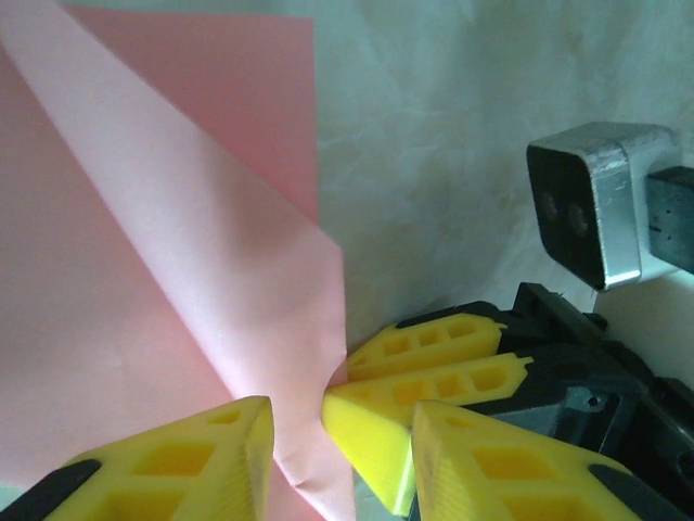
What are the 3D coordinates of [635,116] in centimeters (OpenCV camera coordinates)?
(18.6, -9.3, 26.5)

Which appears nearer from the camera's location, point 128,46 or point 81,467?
point 81,467

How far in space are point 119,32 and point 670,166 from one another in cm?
13.4

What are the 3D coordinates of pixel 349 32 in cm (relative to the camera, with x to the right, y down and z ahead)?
(0.3, -7.3, 13.3)

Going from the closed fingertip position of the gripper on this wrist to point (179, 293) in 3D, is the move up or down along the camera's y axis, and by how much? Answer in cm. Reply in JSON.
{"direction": "up", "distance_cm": 2.6}

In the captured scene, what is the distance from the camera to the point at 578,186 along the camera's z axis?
0.114 meters

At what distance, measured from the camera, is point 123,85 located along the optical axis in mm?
100

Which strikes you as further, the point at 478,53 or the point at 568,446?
the point at 478,53

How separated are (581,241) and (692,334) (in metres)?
0.037

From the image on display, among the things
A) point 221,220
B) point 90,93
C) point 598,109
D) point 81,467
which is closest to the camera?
point 81,467

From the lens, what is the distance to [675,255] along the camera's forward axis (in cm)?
10.2

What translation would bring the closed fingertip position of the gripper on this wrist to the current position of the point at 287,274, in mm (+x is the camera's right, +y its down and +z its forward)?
(-17, -31, 39)

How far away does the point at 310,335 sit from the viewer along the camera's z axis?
13.9 centimetres

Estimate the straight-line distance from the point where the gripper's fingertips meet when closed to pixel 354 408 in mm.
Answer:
35

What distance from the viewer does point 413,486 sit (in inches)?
4.65

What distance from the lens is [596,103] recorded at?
0.234 meters

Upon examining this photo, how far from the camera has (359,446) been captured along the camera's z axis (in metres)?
0.128

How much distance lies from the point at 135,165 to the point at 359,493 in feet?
0.505

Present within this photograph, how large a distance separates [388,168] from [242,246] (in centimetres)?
6.2

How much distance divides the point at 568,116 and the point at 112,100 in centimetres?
21.2

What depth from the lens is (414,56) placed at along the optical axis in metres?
0.151

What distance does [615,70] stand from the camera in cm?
23.8

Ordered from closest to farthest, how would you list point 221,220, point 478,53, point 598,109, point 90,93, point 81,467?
point 81,467
point 90,93
point 221,220
point 478,53
point 598,109

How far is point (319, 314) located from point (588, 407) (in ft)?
0.268

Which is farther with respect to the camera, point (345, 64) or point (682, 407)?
point (345, 64)

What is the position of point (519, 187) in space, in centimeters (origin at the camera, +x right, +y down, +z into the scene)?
(8.7, -3.7, 20.5)

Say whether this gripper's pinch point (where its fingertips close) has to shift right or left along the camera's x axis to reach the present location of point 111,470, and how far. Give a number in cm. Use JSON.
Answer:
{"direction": "left", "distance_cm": 3.4}
